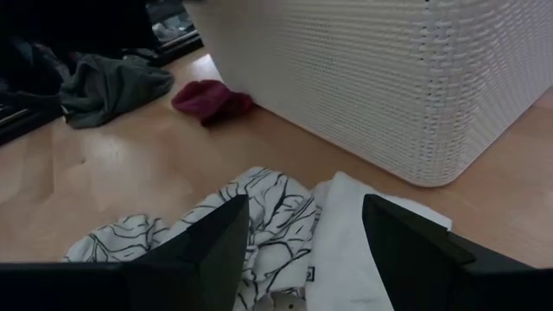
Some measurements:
the black fabric at (112, 85) length - 15.3 centimetres
which nearer the leaf-patterned white garment at (282, 210) vs the black fabric at (112, 85) - the leaf-patterned white garment
